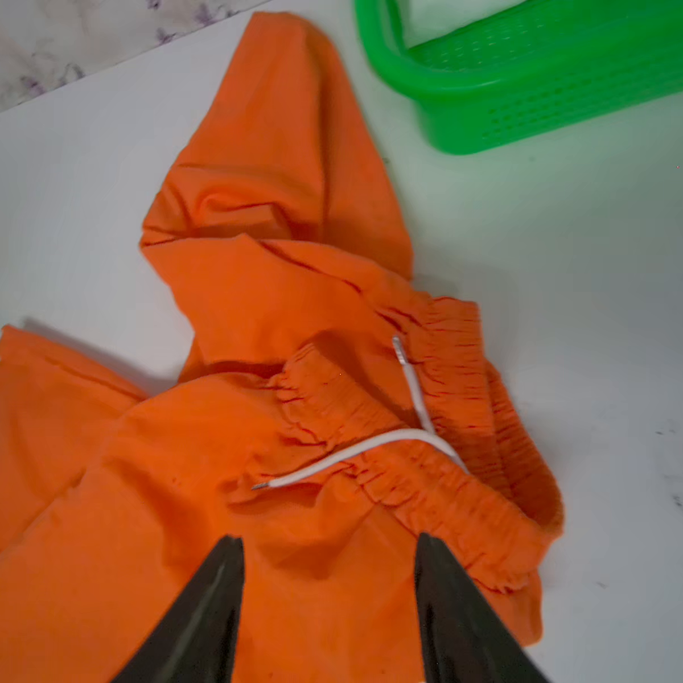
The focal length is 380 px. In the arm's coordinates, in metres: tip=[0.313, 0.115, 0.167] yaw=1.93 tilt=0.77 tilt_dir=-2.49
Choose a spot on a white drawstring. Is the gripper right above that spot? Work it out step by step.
White drawstring: pixel (403, 435)
Going straight down, the gripper lands at: (378, 501)
Gap right in the picture ≈ 0.015 m
Gap up in the picture ≈ 0.032 m
Picture right, in the arm's axes = (cos(yaw), sin(yaw)) = (cos(1.93), sin(1.93)) = (-0.352, 0.936)
Picture up, in the arm's axes = (-sin(yaw), cos(yaw)) = (-0.936, -0.352)
Move = gap right * picture right + gap up * picture up = 0.015 * (-0.352, 0.936) + 0.032 * (-0.936, -0.352) = (-0.035, 0.003) m
New position = tip + move = (0.313, 0.115) + (-0.035, 0.003) = (0.278, 0.118) m
Distance to move = sqrt((-0.035)^2 + 0.003^2) = 0.035 m
Lined up (within 0.02 m)? 0.035 >= 0.02, so no
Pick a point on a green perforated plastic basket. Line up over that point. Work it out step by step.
Green perforated plastic basket: pixel (555, 62)
Going straight down, the gripper lands at: (378, 501)
Gap right in the picture ≈ 0.099 m
Gap up in the picture ≈ 0.202 m
Picture right, in the arm's axes = (cos(yaw), sin(yaw)) = (cos(1.93), sin(1.93)) = (-0.352, 0.936)
Picture up, in the arm's axes = (-sin(yaw), cos(yaw)) = (-0.936, -0.352)
Move = gap right * picture right + gap up * picture up = 0.099 * (-0.352, 0.936) + 0.202 * (-0.936, -0.352) = (-0.224, 0.022) m
New position = tip + move = (0.313, 0.115) + (-0.224, 0.022) = (0.089, 0.137) m
Distance to move = sqrt((-0.224)^2 + 0.022^2) = 0.225 m
Lined up to begin with (within 0.02 m)? 0.225 >= 0.02, so no
